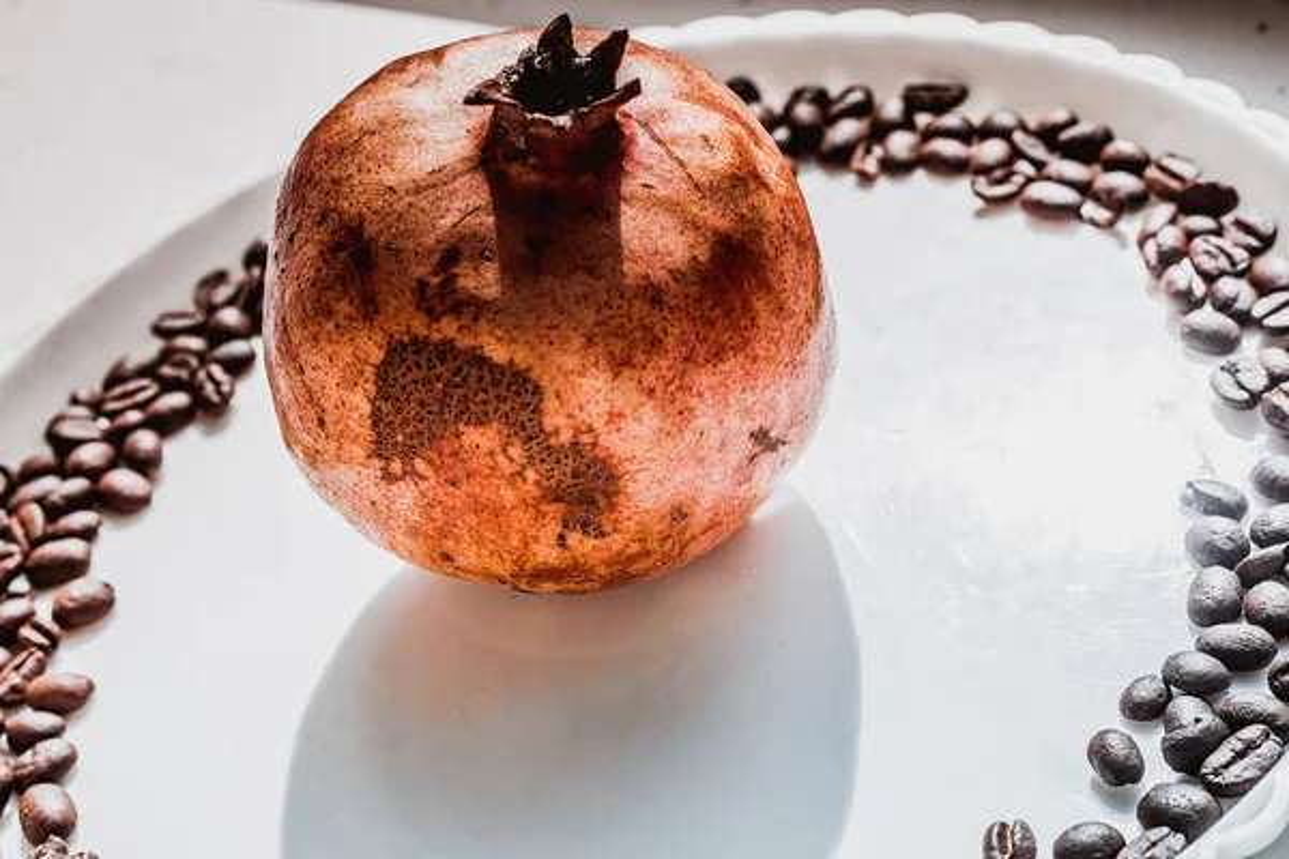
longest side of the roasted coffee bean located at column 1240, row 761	12 mm
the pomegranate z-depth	357 mm
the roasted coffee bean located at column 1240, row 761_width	7 mm
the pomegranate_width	81 mm
